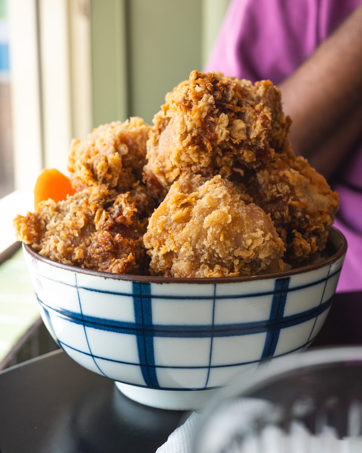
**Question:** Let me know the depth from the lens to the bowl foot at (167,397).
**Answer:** 0.34 meters

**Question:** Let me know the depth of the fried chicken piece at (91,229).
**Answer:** 0.36 meters

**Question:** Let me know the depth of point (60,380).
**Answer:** 0.37 meters

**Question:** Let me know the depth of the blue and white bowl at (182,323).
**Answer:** 0.31 meters

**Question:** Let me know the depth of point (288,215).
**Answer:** 0.36 meters

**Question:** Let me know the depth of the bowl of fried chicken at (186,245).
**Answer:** 0.33 meters

